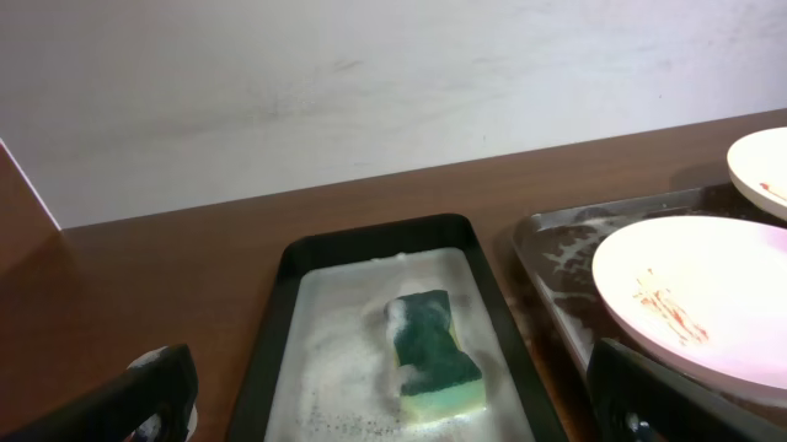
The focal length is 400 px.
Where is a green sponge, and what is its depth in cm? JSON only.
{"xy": [440, 382], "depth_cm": 24.8}
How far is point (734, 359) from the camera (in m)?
0.260
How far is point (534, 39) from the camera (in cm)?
54.1
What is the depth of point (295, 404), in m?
0.283
